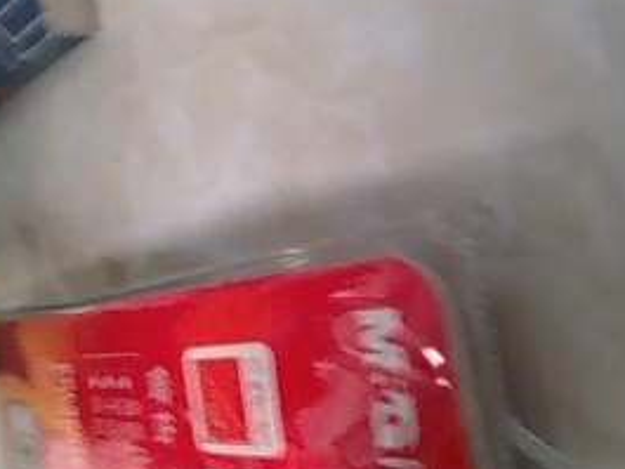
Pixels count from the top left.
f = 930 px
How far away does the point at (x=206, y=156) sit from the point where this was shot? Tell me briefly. Looks like 13.9 centimeters.
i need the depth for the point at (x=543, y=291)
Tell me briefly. Close to 9.5 centimeters.
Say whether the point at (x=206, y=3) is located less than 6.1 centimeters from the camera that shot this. no
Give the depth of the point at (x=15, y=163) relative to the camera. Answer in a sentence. Its depth is about 19.3 centimeters.
